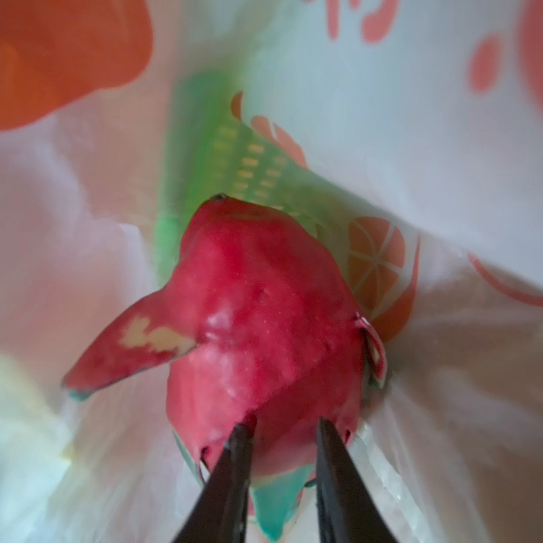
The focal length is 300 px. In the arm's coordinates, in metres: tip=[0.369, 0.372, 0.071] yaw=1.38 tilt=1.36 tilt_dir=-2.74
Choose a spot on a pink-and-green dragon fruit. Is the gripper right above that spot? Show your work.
Pink-and-green dragon fruit: at (256, 323)
Where the gripper would land: (281, 436)
Gap right in the picture ≈ 0.013 m (as if seen from straight overhead; perspective puts the point's pixel left of the landing spot)
Gap up in the picture ≈ 0.028 m
Picture right, in the arm's axes = (cos(yaw), sin(yaw)) = (cos(1.38), sin(1.38)) = (0.190, 0.982)
Picture up, in the arm's axes = (-sin(yaw), cos(yaw)) = (-0.982, 0.190)
Move = gap right * picture right + gap up * picture up = 0.013 * (0.190, 0.982) + 0.028 * (-0.982, 0.190) = (-0.025, 0.018) m
Goal = tip + move = (0.369, 0.372) + (-0.025, 0.018) = (0.344, 0.390) m
Length of the move = sqrt((-0.025)^2 + 0.018^2) = 0.031 m
Lined up (within 0.02 m)? 0.031 >= 0.02, so no
